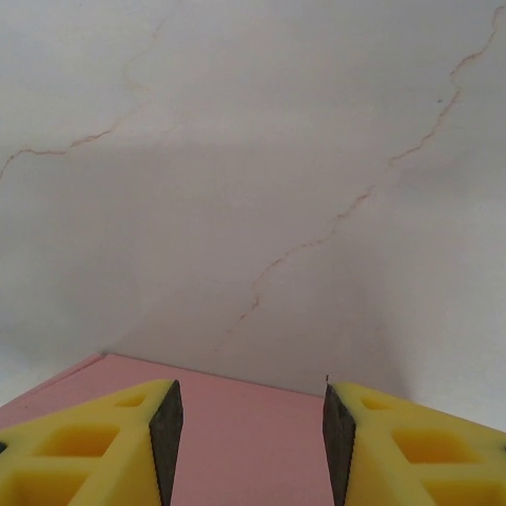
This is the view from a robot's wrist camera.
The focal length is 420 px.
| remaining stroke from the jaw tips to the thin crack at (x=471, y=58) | 3.4 inches |
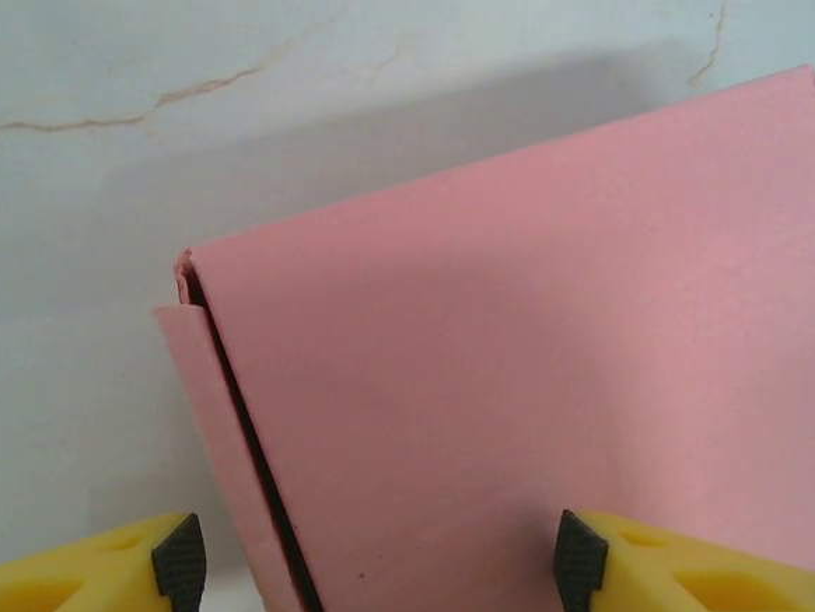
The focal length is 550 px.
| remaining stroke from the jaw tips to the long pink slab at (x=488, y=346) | 0.7 inches |
